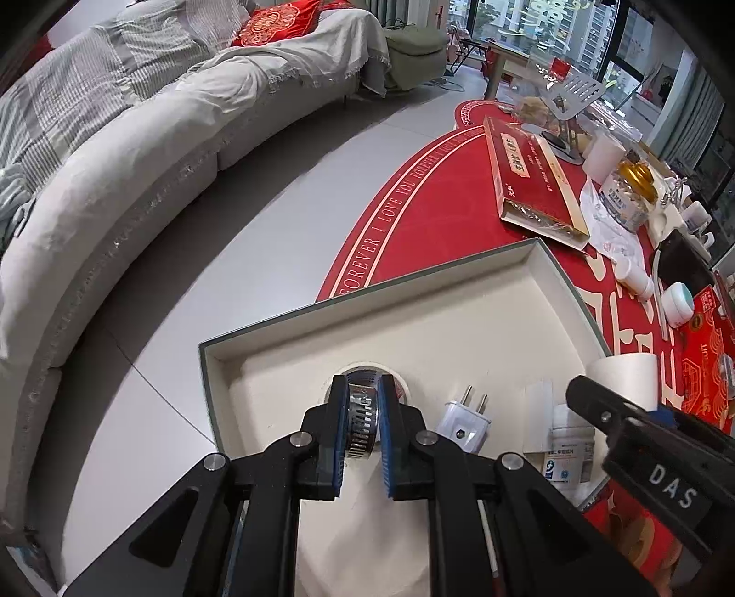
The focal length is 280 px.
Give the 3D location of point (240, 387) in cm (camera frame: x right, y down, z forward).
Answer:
(-8.4, 5.1, 17.9)

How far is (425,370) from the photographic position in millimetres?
190

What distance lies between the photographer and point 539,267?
8.65 inches

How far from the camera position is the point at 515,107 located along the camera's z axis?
1.750 feet

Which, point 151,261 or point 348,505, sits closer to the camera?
point 348,505

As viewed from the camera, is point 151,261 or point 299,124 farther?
point 299,124

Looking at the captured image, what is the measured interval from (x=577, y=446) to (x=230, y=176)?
3.890 feet

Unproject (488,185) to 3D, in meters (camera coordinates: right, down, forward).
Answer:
(0.158, -0.158, 0.299)

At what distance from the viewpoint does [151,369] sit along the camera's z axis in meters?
0.595

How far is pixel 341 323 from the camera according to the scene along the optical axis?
0.204 m

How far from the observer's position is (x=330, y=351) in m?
0.194

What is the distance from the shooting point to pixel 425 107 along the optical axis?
134.6 cm

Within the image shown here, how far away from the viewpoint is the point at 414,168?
0.992ft

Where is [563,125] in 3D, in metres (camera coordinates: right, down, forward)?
(0.421, -0.391, 0.371)

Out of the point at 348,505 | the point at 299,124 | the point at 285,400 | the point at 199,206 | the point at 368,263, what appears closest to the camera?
the point at 348,505

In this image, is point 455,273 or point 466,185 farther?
point 466,185

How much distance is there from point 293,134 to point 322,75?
348 millimetres

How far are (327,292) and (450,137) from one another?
0.327 meters

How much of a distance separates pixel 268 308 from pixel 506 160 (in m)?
0.614

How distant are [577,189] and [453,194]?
0.266 m

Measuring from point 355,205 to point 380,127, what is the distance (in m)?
0.623

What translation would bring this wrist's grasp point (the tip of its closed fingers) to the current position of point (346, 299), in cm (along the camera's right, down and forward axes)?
(-0.9, -4.4, 5.2)

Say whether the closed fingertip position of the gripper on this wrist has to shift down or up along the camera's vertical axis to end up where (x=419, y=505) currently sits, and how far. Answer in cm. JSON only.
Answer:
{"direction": "down", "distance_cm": 8.7}

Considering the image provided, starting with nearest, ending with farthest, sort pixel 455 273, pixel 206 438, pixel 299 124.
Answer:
pixel 455 273 < pixel 206 438 < pixel 299 124

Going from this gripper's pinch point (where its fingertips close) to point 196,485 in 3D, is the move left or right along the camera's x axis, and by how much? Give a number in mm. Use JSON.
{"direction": "left", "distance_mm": 41}

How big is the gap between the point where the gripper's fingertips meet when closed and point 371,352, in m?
0.065

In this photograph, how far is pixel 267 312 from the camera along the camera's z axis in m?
0.689
